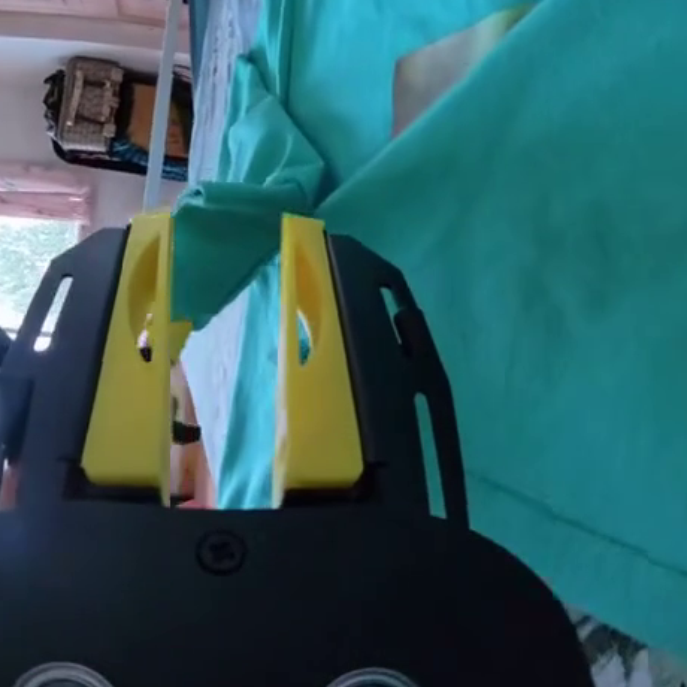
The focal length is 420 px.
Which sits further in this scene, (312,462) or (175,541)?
(312,462)

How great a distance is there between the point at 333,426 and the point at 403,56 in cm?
21.5

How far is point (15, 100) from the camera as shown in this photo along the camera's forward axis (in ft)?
7.190

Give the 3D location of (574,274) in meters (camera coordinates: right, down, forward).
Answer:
(0.078, -0.018, 0.133)

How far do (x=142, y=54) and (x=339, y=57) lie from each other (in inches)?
90.61

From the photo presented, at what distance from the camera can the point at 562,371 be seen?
14.0 centimetres

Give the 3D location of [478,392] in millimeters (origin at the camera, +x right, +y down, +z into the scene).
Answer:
(55, 21, 173)

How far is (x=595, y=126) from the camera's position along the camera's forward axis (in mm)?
114

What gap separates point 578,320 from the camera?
133 mm

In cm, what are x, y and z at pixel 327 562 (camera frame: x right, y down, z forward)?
(-0.1, 2.9, 5.4)

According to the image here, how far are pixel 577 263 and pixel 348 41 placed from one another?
0.231 metres

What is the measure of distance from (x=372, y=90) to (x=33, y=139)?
3543 millimetres

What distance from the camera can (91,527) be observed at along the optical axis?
1.89 inches

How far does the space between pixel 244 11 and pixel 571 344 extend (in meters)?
0.647

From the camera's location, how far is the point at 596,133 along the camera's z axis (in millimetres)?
115

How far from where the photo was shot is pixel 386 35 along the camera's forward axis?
211mm

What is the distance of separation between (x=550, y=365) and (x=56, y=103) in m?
2.997

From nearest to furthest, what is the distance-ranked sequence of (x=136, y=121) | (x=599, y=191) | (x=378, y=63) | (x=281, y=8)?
(x=599, y=191)
(x=378, y=63)
(x=281, y=8)
(x=136, y=121)

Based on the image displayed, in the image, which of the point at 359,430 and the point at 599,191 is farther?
the point at 599,191

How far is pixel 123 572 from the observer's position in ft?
0.150

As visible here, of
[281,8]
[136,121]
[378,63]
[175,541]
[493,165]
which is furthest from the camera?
[136,121]

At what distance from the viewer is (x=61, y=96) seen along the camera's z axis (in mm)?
1929

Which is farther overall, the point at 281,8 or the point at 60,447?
the point at 281,8
